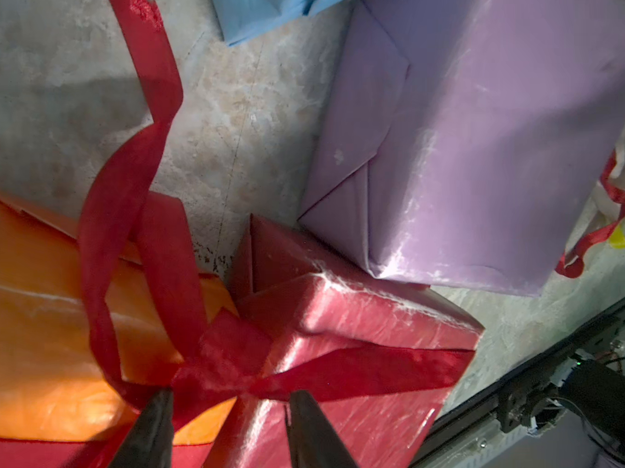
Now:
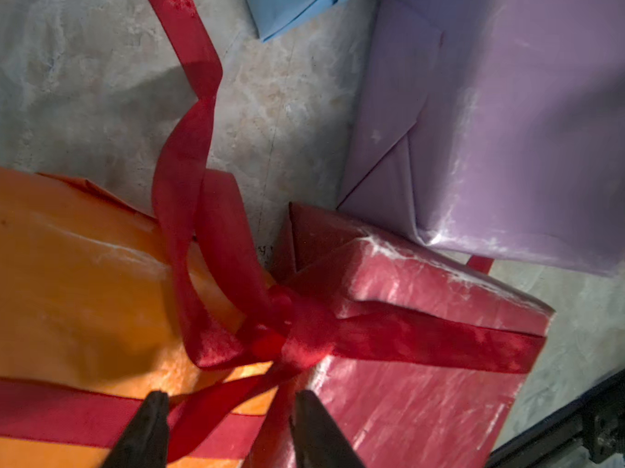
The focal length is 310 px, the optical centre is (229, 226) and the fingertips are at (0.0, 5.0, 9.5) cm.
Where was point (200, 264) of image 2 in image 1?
[149, 309]
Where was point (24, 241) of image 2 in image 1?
out of view
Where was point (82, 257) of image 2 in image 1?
[15, 311]
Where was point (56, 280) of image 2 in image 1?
out of view
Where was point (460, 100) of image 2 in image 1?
[419, 140]
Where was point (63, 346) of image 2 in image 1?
out of view
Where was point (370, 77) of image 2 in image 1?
[337, 93]
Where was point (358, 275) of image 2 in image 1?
[309, 308]
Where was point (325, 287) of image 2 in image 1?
[277, 316]
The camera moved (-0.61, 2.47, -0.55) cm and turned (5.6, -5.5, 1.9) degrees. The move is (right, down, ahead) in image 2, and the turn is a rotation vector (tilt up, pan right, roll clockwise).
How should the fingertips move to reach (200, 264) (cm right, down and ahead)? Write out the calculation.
In image 1: (149, 309)
Lens distortion: small
Without the rotation = (149, 309) rotated by (-5.6, 5.5, -1.9) degrees = (181, 343)
Shift in y = 343 - 264 = 79 px
Pixels from centre = 343 - 226 = 117 px
Depth = (focal length * move down - pixels from centre * move ahead) / shift = (310 * 2.47 - 117 * (-0.55)) / 79 = (765.7 - (-64.35)) / 79 = 830.05 / 79 = 10.5 cm
Right of the camera = (x - centre x) * depth / focal length = (200 - 229) * 10.5 / 310 = -1.0 cm
Down from the camera = (y - centre y) * depth / focal length = (264 - 226) * 10.5 / 310 = 1.3 cm
From the fingertips = (right, down, depth) - fingertips = (-1.0, 1.3, 10.5) - (0.0, 5.0, 9.5) = (-1.0, -3.7, 1.0) cm
Between the fingers? no
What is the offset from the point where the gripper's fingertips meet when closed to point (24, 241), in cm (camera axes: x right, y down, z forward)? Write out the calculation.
In image 1: out of view, so can't triangulate
Depth by eye ≈ 9.3 cm
Right of the camera = (x - centre x) * depth / focal length = (24 - 229) * 9.3 / 310 = -6.2 cm
Down from the camera = (y - centre y) * depth / focal length = (241 - 226) * 9.3 / 310 = 0.5 cm
From the fingertips = (right, down, depth) - fingertips = (-6.2, 0.5, 9.3) - (0.0, 5.0, 9.5) = (-6.2, -4.5, -0.2) cm
Between the fingers? no
